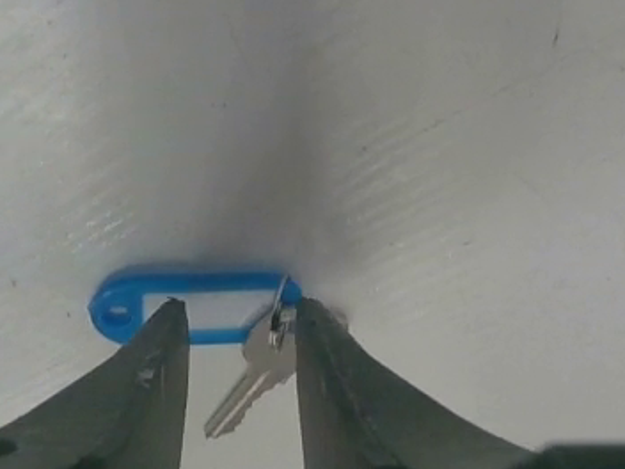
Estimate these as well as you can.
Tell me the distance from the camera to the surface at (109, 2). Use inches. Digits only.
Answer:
4.5
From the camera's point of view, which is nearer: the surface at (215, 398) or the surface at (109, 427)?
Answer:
surface at (109, 427)
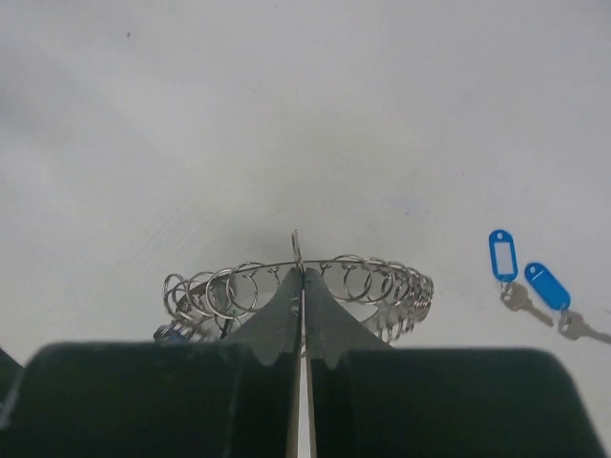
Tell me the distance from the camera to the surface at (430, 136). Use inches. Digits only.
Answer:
14.2
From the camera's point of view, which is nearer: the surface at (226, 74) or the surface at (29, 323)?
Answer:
surface at (29, 323)
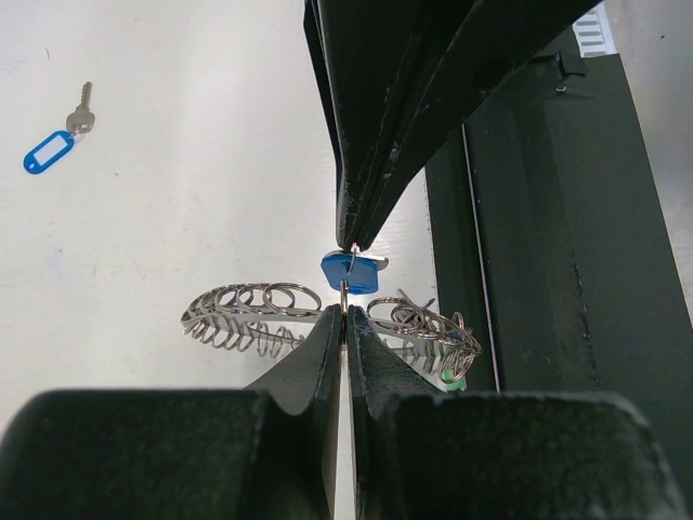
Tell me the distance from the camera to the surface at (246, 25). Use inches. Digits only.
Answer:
15.4
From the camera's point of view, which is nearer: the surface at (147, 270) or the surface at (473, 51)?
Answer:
surface at (473, 51)
